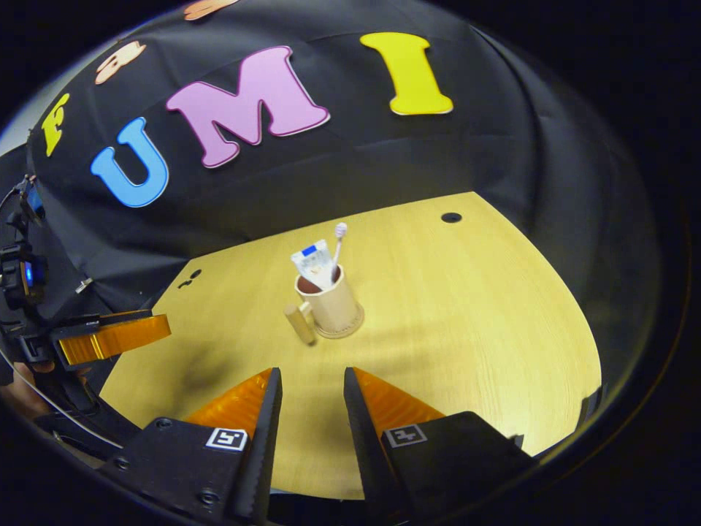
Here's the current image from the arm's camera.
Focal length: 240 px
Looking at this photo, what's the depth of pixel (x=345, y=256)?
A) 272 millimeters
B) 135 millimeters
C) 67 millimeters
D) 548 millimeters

D

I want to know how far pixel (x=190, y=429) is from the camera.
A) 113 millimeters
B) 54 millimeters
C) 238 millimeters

B

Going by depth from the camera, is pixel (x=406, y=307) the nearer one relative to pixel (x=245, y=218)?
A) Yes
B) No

A

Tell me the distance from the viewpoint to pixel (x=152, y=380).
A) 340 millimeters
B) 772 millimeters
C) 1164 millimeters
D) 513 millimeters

A

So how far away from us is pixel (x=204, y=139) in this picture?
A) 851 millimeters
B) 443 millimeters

B

